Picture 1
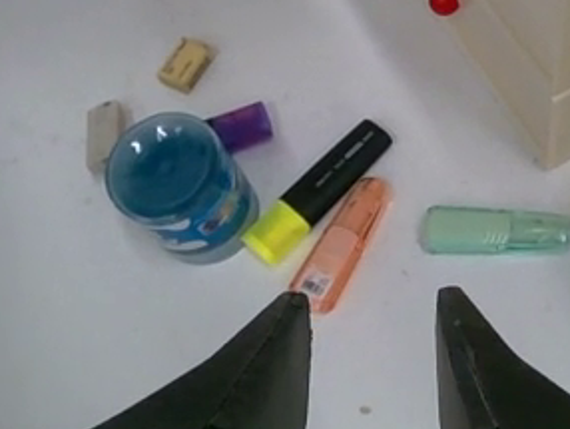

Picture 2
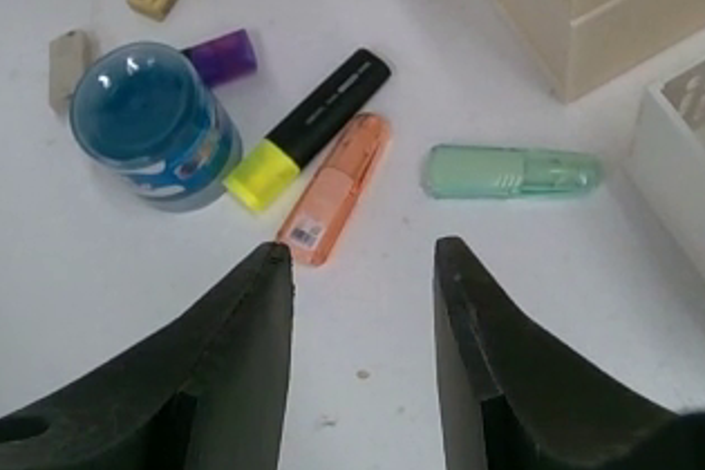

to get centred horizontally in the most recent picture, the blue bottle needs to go right.
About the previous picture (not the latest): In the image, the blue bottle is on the left.
